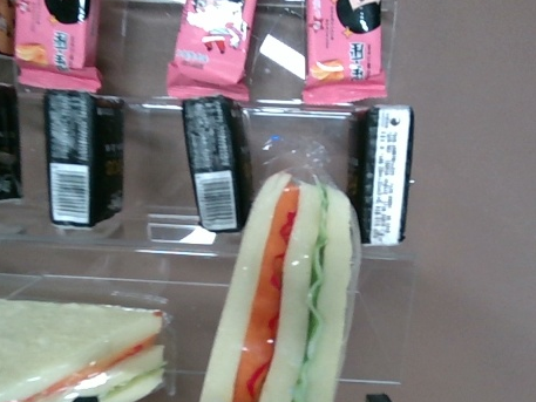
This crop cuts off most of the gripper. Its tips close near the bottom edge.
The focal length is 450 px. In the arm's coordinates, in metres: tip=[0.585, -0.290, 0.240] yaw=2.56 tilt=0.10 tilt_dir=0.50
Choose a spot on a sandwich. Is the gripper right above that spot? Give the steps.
Sandwich: pixel (277, 349)
Going straight down, the gripper lands at: (245, 360)
Offset right in the picture ≈ 0.013 m
Offset up in the picture ≈ 0.004 m
Picture right, in the arm's axes = (cos(yaw), sin(yaw)) = (cos(2.56), sin(2.56)) = (-0.836, 0.549)
Picture up, in the arm's axes = (-sin(yaw), cos(yaw)) = (-0.549, -0.836)
Move = offset right × picture right + offset up × picture up = 0.013 × (-0.836, 0.549) + 0.004 × (-0.549, -0.836) = (-0.013, 0.004) m
Target = tip + move = (0.585, -0.290) + (-0.013, 0.004) = (0.572, -0.286) m
Length of the move = √((-0.013)² + 0.004²) = 0.014 m
Lined up (within 0.02 m)? 0.014 < 0.02, so yes
